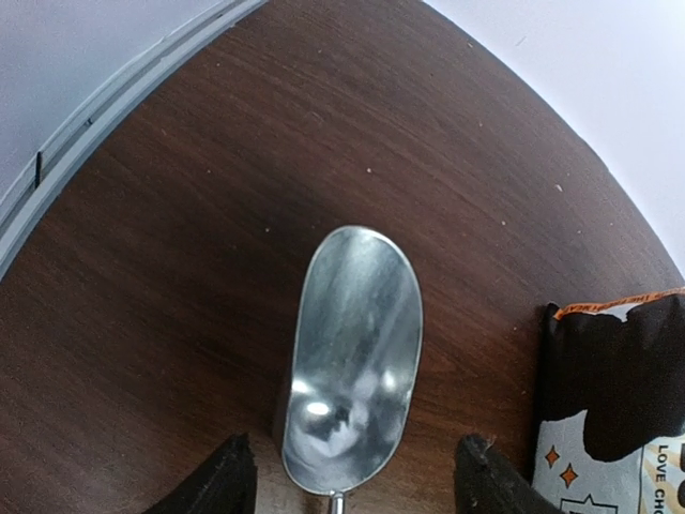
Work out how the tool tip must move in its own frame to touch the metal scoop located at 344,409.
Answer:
Left by 0.005 m, then down by 0.036 m, then forward by 0.052 m.
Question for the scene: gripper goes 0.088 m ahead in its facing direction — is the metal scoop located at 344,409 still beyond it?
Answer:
No.
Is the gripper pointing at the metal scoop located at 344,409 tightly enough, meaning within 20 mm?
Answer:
No.
